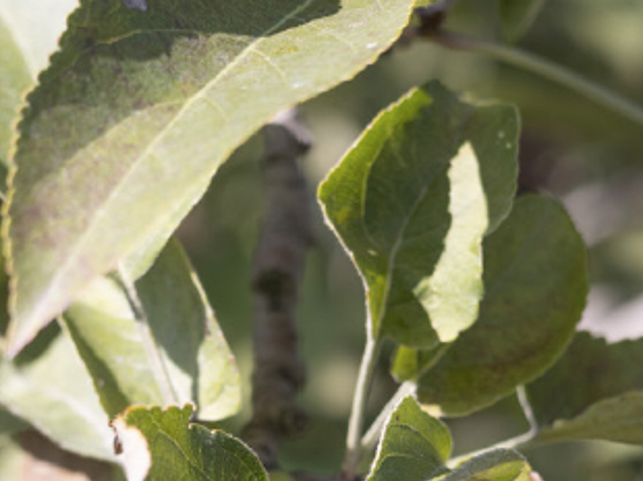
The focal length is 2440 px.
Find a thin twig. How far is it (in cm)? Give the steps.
Position in the image: (281, 289)
Edge pixels: (272, 467), (289, 115)
Apparent size = √((289 − 272)² + (467 − 115)²) = 352 px
True size ≈ 6.0 cm
Distance = focal length × true size ÷ apparent size = 2440 × 6.0 ÷ 352 = 41.6 cm
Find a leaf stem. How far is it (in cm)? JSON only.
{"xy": [583, 92], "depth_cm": 43.4}
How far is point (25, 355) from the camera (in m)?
0.418
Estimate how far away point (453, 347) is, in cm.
38.3
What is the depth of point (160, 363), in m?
0.392
